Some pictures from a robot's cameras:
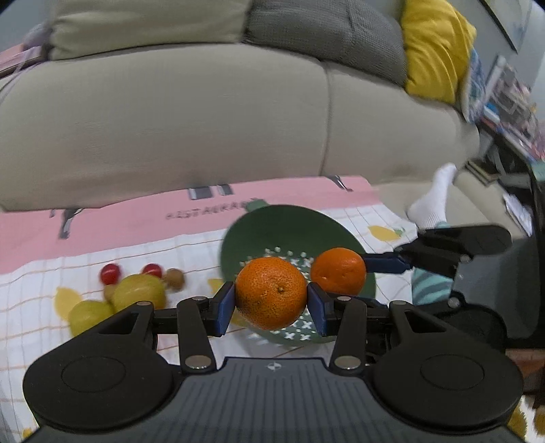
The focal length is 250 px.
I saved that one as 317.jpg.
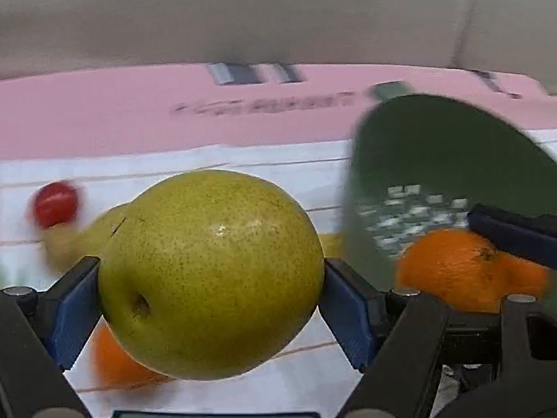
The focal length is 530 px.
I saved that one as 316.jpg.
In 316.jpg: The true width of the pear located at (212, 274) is 5 cm.
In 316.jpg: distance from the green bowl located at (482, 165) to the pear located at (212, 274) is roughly 32 cm
